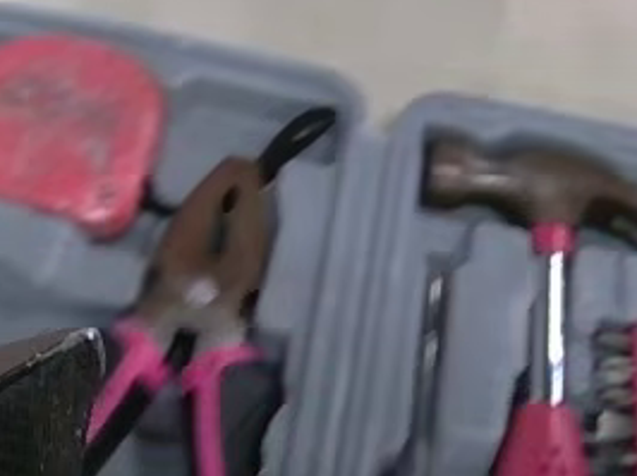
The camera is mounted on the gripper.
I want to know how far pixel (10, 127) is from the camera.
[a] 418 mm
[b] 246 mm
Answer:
b
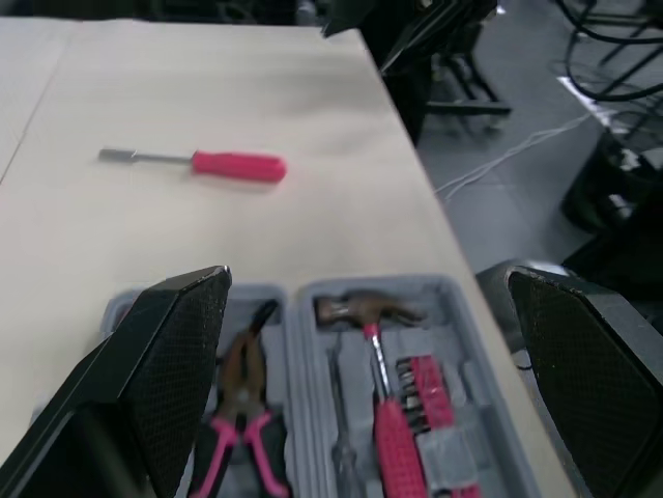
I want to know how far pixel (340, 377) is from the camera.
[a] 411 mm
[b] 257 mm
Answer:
b
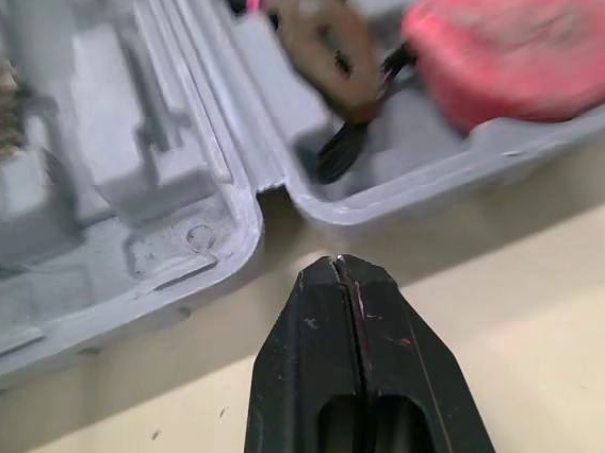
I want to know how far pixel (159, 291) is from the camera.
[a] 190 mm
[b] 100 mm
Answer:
b
